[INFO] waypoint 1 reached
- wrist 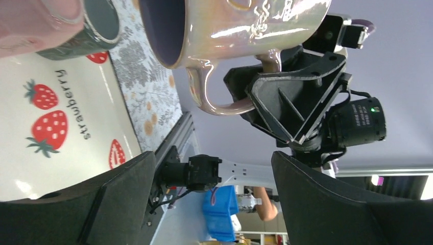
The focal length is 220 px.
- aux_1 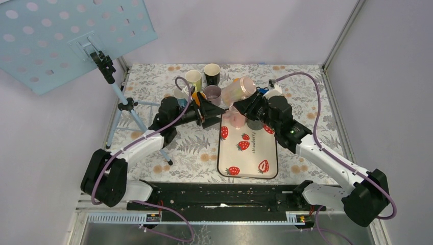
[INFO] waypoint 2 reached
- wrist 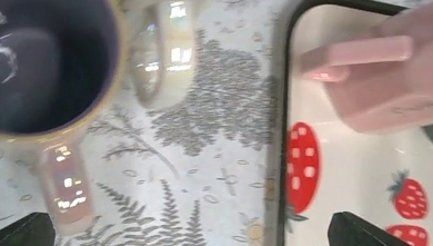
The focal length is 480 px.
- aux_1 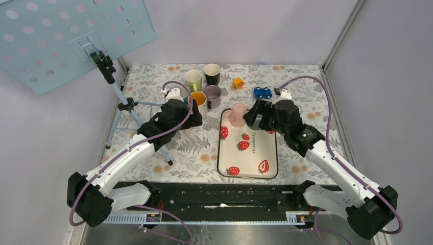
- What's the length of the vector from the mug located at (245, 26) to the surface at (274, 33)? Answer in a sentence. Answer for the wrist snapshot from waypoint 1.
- They're about 29 mm apart.
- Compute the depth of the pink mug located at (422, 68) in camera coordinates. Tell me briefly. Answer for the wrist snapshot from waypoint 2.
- Looks like 290 mm.
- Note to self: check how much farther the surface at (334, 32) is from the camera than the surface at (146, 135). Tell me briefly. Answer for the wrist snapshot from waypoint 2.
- By about 56 mm.
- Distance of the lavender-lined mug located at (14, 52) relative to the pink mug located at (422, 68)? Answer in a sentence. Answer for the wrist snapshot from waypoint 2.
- I'd say 249 mm.
